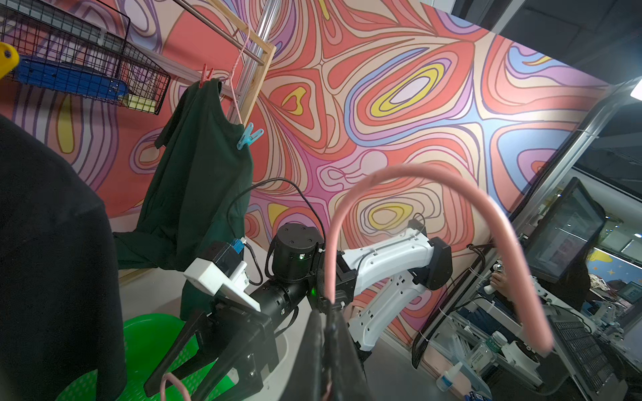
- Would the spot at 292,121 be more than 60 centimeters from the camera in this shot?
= Yes.
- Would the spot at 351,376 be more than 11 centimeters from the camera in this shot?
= No.
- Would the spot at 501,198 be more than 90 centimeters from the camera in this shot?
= No.
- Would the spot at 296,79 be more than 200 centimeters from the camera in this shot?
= No.
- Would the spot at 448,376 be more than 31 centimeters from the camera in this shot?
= Yes.
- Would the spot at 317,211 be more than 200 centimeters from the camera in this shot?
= No.
